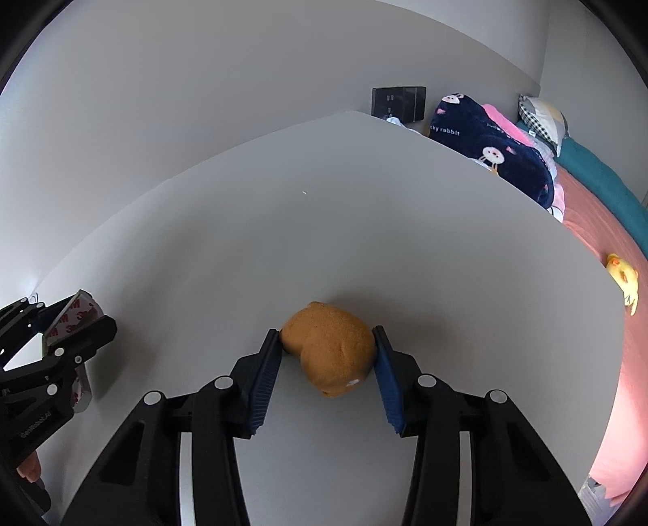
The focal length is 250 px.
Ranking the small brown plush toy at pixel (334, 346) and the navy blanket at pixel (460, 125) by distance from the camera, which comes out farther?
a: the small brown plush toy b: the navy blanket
b
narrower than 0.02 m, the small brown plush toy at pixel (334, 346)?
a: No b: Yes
a
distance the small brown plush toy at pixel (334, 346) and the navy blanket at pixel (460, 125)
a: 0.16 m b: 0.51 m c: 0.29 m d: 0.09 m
b
